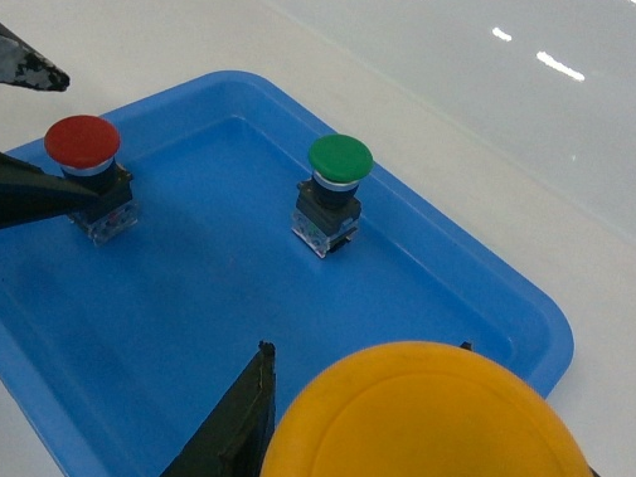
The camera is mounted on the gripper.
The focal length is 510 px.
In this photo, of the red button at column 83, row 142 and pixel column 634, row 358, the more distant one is pixel column 634, row 358.
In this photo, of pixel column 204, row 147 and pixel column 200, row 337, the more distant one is pixel column 204, row 147.
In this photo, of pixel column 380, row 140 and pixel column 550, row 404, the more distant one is pixel column 380, row 140.
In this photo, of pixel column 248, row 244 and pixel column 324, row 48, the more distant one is pixel column 324, row 48.
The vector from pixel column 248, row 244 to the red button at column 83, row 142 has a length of 0.118 metres.
